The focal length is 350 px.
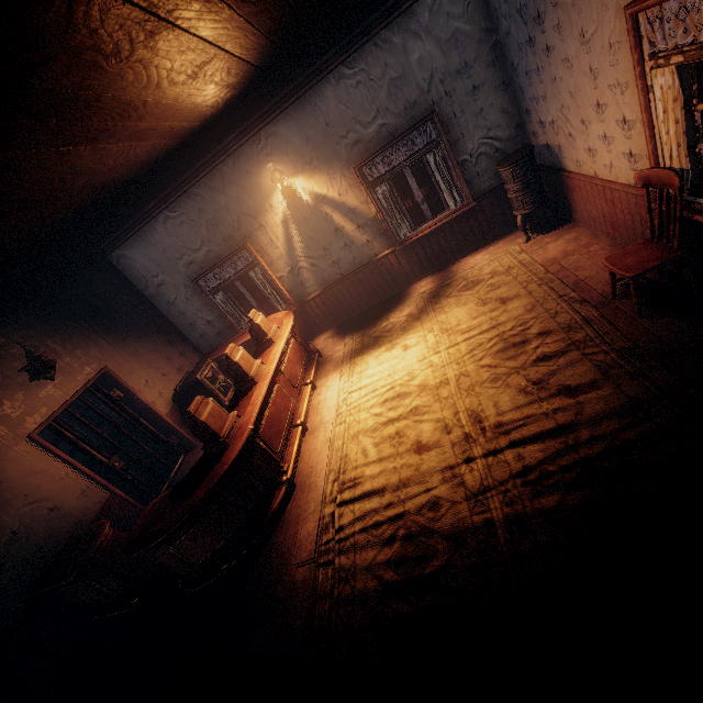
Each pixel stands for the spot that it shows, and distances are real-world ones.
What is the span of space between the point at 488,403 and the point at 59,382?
619 centimetres

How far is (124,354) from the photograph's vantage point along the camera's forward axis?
21.7ft

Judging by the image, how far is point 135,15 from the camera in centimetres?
192

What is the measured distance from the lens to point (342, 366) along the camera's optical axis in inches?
244

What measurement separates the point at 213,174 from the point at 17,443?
509 cm

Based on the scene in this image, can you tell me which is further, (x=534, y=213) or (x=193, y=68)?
(x=534, y=213)

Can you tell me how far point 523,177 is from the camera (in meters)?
5.31

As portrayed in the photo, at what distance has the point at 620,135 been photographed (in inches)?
141

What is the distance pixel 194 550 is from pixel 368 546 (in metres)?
1.96

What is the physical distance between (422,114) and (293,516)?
6.25 meters

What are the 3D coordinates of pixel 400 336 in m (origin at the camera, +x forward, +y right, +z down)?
(5.83, 0.81, -0.25)

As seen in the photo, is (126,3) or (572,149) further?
(572,149)

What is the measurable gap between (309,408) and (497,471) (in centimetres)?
331

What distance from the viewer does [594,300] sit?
13.3 feet

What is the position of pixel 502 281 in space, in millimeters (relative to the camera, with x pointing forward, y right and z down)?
(5367, 2306, -1065)

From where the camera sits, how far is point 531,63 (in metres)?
4.56

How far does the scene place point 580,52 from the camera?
11.6 ft

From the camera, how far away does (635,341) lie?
3.35m

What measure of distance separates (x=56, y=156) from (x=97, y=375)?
13.9 feet

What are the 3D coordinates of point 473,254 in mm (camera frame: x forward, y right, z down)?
(6699, 2334, -1853)

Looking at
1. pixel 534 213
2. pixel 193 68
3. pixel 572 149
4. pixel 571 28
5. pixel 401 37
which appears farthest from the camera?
pixel 534 213

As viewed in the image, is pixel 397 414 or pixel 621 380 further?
pixel 397 414

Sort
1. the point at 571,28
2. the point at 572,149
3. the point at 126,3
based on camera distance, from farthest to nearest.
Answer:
1. the point at 572,149
2. the point at 571,28
3. the point at 126,3
